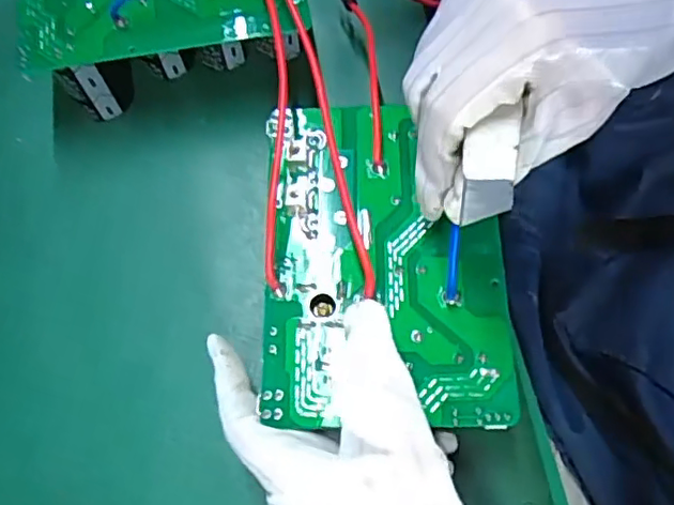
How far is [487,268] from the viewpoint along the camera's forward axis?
290 millimetres

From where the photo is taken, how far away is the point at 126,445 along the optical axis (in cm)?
32.5

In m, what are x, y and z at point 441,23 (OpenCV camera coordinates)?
(0.042, -0.093, 0.257)

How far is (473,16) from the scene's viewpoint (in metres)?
0.24

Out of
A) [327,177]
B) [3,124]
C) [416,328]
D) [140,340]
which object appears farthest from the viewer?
[3,124]

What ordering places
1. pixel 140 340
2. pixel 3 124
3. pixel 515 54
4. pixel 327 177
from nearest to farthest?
pixel 515 54, pixel 327 177, pixel 140 340, pixel 3 124

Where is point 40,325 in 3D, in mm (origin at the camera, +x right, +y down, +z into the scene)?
(-163, 40, 350)

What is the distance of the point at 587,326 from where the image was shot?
444mm

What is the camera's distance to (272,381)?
279mm

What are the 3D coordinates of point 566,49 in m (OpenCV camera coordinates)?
(0.083, -0.073, 0.229)

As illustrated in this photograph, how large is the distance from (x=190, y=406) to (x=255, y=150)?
152 mm

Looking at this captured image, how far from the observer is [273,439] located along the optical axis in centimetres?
26.3

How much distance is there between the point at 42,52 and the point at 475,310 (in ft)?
0.87

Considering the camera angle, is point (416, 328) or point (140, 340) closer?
point (416, 328)

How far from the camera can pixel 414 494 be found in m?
0.24

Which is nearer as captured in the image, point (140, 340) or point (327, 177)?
point (327, 177)

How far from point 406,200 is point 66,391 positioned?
0.20m

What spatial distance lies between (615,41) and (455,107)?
6.6cm

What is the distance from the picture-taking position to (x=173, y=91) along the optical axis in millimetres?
395

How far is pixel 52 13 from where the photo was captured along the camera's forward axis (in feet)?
1.16

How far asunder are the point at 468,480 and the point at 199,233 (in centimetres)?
19.7

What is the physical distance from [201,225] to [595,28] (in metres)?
0.23
